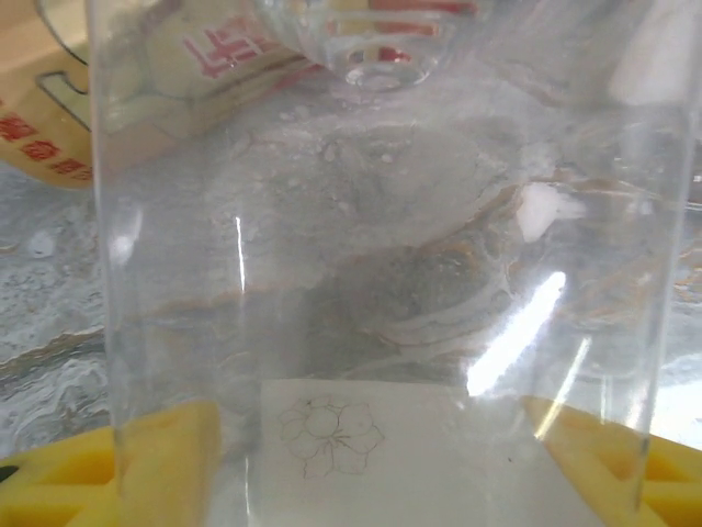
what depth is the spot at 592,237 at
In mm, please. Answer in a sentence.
The picture puts the spot at 592,237 at a depth of 136 mm.
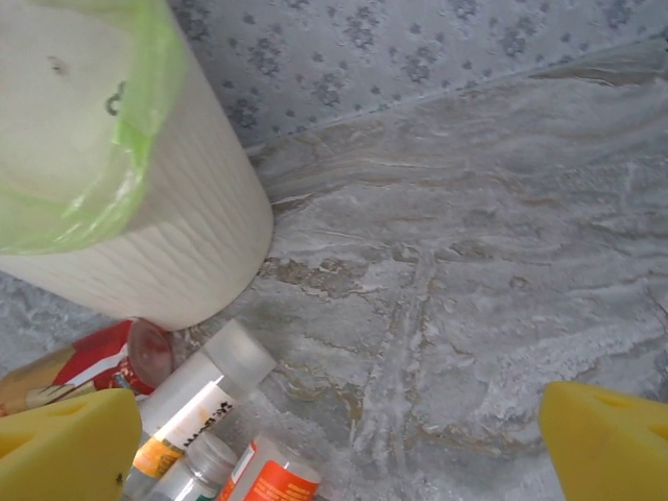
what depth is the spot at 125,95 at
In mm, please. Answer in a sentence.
The picture puts the spot at 125,95 at a depth of 216 mm.
